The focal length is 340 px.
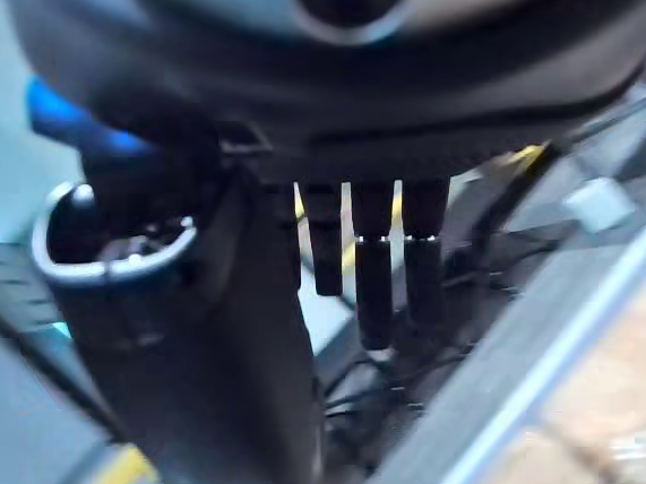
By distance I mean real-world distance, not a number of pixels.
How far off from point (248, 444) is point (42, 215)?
52 mm

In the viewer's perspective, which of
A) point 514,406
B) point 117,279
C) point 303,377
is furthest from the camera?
point 514,406

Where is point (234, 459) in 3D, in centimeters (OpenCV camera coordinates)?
(-1.6, 4.0, 6.2)

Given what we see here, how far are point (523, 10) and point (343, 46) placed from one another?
0.023 m

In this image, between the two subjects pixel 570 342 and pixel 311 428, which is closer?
pixel 311 428

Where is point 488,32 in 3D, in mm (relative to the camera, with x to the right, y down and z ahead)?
(21, -27, 45)

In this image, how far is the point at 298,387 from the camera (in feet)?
0.229

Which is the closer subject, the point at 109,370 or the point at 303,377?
the point at 109,370

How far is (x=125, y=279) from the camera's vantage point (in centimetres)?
4.5

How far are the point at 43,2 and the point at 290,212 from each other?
0.301 ft

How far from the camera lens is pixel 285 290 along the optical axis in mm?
65

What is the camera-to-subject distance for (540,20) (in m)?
0.045

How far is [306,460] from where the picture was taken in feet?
0.248

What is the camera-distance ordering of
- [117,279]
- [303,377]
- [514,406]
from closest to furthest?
1. [117,279]
2. [303,377]
3. [514,406]

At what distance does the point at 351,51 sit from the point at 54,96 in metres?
0.044

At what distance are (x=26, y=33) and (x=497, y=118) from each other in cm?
6.9

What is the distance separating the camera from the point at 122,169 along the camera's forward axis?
0.166 feet

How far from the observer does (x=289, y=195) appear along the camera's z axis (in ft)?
0.405

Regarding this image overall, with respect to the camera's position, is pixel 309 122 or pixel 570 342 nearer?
pixel 309 122

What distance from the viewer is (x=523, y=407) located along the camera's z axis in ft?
0.794

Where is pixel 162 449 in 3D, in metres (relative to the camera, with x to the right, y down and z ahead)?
(-0.028, 0.037, 0.059)

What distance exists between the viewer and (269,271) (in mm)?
61

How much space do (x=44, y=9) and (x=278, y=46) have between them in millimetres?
30
